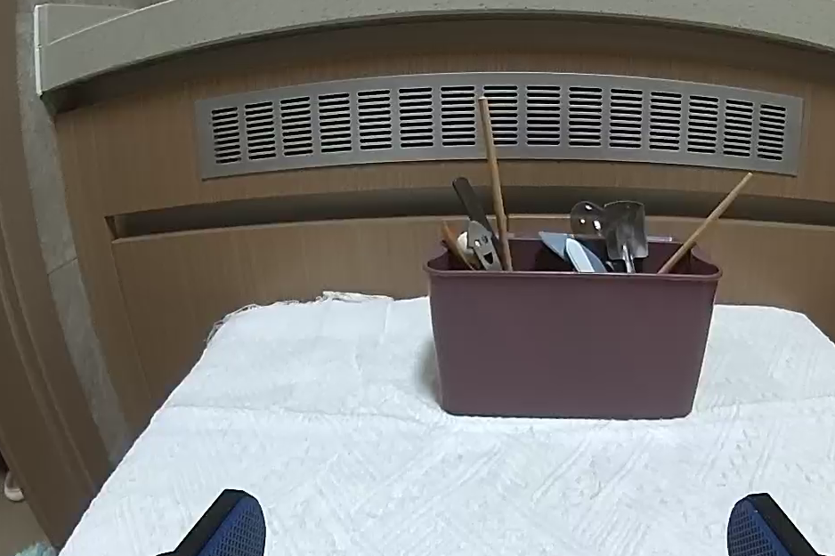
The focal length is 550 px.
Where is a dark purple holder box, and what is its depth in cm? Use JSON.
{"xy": [539, 337], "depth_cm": 34.2}
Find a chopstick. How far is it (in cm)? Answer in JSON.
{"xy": [697, 233], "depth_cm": 37.7}
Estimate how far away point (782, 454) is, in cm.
32.4
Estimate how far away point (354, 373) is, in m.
0.422
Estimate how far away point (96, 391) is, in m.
0.542
